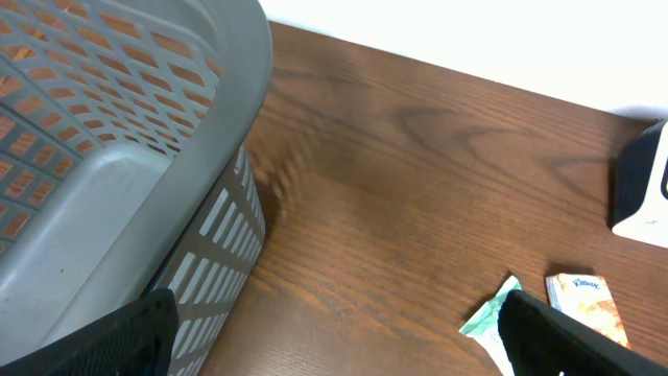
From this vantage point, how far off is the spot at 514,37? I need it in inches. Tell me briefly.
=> Approximately 16.0 inches.
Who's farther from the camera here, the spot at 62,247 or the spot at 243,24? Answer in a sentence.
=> It would be the spot at 62,247.
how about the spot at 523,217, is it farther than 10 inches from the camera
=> yes
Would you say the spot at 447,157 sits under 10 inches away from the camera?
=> no
